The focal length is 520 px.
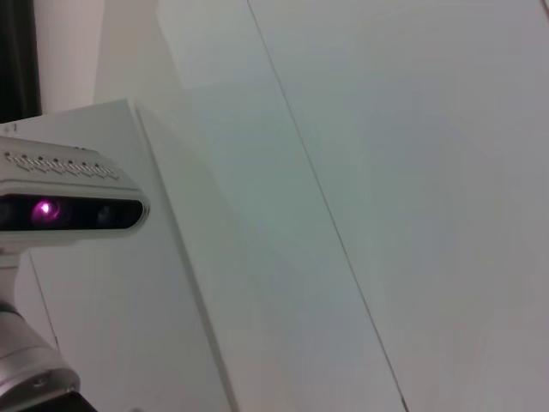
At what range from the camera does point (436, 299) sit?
536 mm

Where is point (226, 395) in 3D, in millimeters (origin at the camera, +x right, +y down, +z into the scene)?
(-139, 480, 1339)

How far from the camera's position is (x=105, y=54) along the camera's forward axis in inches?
62.74

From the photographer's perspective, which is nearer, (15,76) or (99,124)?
(99,124)

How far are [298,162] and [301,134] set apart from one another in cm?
4.5

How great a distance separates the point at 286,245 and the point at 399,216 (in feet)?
0.95

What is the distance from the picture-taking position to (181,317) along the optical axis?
136.2 centimetres

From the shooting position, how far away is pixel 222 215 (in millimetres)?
1040

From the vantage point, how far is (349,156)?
598 mm

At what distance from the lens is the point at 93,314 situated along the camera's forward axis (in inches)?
51.99

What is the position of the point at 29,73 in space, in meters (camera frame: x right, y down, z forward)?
(-1.573, -0.844, 3.290)

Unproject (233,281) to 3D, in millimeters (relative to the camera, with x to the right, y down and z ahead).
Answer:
(-98, 156, 1089)

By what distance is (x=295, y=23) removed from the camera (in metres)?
0.62

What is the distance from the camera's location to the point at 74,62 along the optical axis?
6.954 feet

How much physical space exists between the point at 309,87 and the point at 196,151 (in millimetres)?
502

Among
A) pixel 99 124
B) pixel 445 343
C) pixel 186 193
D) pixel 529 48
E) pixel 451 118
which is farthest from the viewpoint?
pixel 99 124

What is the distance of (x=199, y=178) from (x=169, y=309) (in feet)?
1.41

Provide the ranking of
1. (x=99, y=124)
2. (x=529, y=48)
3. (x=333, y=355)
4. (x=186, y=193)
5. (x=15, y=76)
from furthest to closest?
(x=15, y=76) > (x=99, y=124) > (x=186, y=193) > (x=333, y=355) > (x=529, y=48)

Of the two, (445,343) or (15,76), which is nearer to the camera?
(445,343)

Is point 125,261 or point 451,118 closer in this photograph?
point 451,118

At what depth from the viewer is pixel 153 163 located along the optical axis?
1.44 meters

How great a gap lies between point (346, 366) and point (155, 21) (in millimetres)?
785

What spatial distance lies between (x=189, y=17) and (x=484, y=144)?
0.65m
